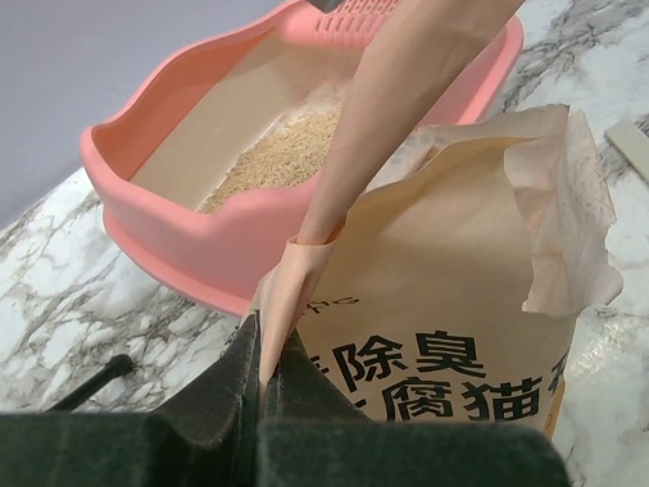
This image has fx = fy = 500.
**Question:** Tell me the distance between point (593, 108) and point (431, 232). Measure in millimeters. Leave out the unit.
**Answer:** 406

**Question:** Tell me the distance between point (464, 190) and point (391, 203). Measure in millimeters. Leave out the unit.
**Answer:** 20

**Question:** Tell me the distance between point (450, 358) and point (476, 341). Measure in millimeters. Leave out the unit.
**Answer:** 10

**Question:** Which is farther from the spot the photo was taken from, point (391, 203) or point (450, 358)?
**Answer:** point (450, 358)

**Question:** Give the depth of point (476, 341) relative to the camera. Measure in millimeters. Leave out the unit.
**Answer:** 159

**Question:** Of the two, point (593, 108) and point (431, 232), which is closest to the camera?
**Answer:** point (431, 232)

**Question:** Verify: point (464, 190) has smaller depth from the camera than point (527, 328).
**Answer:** yes

